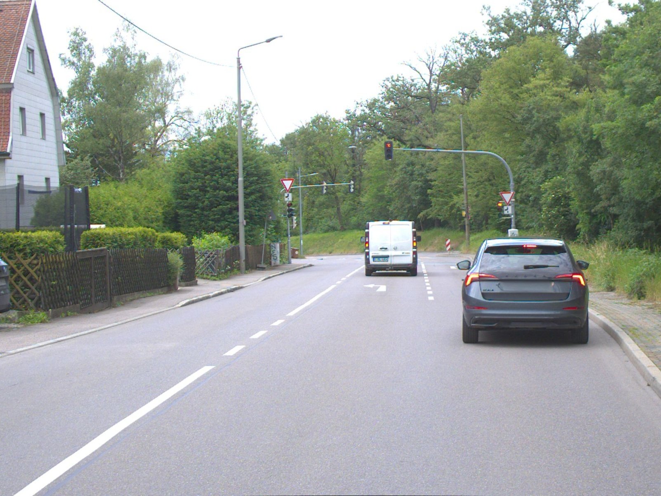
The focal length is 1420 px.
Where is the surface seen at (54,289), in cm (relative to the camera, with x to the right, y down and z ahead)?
(-509, 76, 2626)

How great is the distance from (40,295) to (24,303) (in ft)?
1.25

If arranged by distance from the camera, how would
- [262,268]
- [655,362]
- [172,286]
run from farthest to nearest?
[262,268] > [172,286] > [655,362]

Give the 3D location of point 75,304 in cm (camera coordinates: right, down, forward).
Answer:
(-500, 109, 2785)

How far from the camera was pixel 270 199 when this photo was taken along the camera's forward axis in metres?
60.4

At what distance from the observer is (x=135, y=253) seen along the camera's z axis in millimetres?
34381

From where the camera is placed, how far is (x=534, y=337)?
60.8 ft

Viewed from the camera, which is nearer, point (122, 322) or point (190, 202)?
point (122, 322)

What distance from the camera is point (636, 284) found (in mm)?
31268

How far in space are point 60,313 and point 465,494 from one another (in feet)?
61.6

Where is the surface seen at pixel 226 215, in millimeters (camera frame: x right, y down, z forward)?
(-4373, -1382, 59672)

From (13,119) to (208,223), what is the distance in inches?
369

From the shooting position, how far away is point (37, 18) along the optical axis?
210ft

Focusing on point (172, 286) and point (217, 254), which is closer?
point (172, 286)

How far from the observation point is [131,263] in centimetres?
3316

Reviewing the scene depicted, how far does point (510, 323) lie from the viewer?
59.9 ft

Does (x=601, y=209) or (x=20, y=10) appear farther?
(x=601, y=209)

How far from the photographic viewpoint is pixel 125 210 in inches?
2075

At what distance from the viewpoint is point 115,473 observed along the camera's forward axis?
9438mm

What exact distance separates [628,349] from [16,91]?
45.4 m

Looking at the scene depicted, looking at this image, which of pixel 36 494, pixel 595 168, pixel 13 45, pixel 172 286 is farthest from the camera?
pixel 595 168

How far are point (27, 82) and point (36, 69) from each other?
1.92 meters

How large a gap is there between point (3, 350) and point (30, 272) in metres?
5.80
